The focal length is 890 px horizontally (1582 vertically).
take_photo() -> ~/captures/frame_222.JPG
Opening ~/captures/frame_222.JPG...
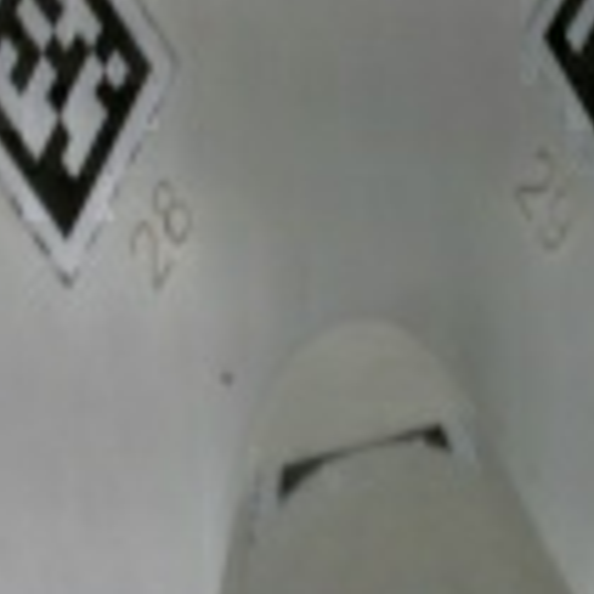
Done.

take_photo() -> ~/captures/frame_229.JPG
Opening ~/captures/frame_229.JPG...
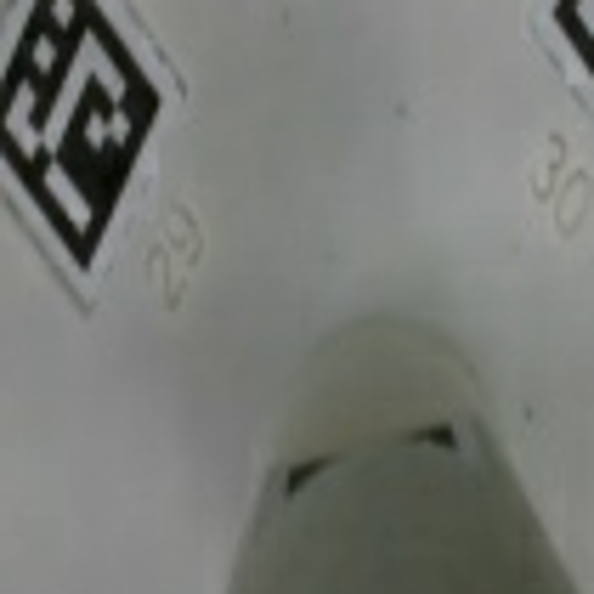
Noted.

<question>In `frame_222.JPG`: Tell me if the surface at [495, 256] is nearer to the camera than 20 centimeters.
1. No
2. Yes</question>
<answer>2</answer>
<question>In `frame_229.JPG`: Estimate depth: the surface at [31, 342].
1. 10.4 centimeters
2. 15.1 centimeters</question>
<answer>2</answer>
